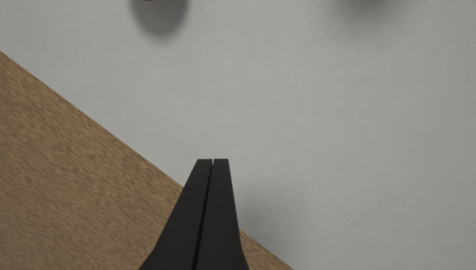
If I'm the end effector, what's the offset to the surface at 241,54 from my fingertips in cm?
right 1.6, then up 2.7, then forward 14.1
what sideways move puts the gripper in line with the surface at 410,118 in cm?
right 16.9
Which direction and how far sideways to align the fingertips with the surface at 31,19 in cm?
left 19.4
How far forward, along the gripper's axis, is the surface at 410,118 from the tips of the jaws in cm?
11.0
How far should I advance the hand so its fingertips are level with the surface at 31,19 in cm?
18.4
